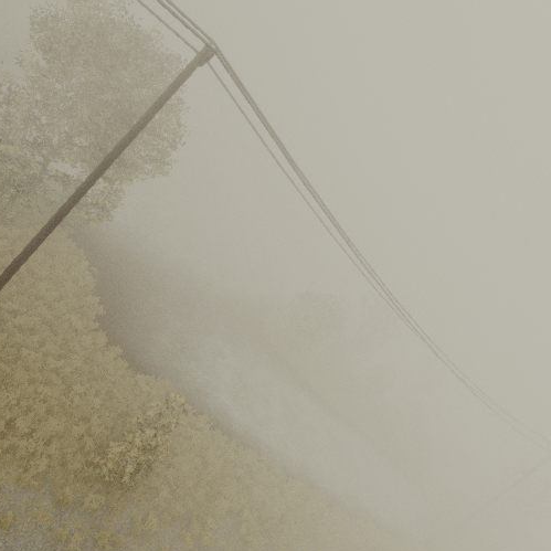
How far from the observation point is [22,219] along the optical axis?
1726 centimetres

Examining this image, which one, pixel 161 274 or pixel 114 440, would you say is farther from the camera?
pixel 161 274

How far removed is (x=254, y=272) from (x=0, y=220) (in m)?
30.8

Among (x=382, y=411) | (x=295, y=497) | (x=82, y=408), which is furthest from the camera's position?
(x=382, y=411)

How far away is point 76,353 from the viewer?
15029mm

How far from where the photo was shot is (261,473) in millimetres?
18804

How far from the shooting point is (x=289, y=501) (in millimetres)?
19244

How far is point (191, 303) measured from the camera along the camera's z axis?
26306 millimetres

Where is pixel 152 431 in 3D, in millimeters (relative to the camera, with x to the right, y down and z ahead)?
(-3971, 4952, 11762)

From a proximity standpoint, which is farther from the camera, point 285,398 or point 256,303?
point 256,303

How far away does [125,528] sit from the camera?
12.0 metres

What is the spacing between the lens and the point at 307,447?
25.5 m

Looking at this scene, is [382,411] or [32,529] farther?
[382,411]

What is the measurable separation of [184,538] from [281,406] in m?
13.8

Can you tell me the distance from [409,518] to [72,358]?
2941cm

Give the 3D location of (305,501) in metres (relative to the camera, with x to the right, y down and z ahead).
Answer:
(1.61, 12.46, 20.84)

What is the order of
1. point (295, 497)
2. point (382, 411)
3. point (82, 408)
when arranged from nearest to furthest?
point (82, 408)
point (295, 497)
point (382, 411)

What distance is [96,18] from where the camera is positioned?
1454 centimetres

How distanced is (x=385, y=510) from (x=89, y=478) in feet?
78.9

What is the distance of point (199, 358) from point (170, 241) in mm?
13006

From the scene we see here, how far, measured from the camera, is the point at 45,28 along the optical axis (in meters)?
14.1

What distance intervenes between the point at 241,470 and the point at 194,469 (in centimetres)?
260
